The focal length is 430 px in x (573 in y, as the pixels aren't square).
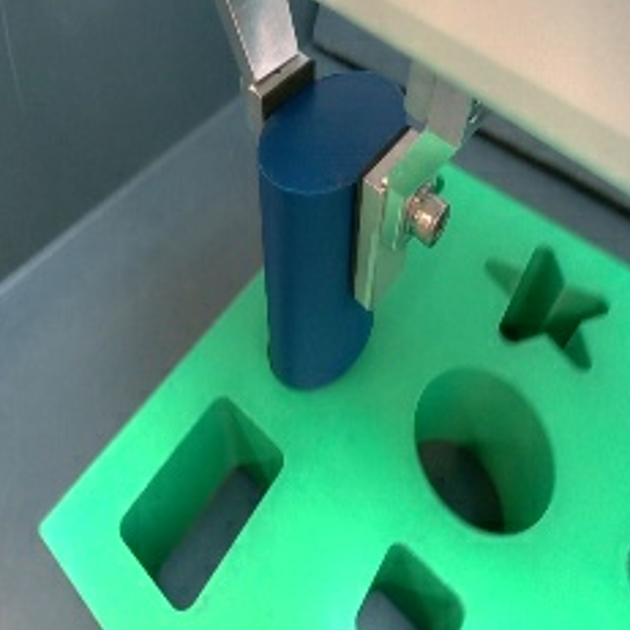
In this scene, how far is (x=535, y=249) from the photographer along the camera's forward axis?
0.21 m

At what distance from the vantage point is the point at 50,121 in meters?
0.25

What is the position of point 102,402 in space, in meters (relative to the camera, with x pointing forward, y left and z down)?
(0.219, 0.111, 0.034)

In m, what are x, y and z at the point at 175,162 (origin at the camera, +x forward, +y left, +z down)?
(0.316, 0.104, -0.085)

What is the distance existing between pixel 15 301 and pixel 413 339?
0.23 metres

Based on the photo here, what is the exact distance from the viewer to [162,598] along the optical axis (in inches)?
5.20

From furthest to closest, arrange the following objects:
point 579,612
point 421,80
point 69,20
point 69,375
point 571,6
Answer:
point 69,20 → point 69,375 → point 579,612 → point 421,80 → point 571,6

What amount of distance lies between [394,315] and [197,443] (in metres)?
0.09

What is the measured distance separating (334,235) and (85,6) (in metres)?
0.23

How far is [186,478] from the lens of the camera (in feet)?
0.56

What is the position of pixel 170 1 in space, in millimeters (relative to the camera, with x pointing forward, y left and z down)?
(291, 99, -162)

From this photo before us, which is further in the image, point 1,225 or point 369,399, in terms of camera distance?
point 1,225

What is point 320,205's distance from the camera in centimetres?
11.5

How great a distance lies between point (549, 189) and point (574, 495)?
8.37 inches

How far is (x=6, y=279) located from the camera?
0.25 m

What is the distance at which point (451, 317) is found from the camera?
0.624 feet

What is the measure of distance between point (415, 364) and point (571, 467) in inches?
2.49

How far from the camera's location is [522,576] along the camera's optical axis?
139 mm

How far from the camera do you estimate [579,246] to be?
8.46 inches

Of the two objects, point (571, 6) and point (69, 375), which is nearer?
point (571, 6)

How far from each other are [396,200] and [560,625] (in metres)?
0.11

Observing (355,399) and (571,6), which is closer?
(571,6)

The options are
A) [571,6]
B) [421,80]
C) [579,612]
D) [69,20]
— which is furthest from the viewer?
[69,20]
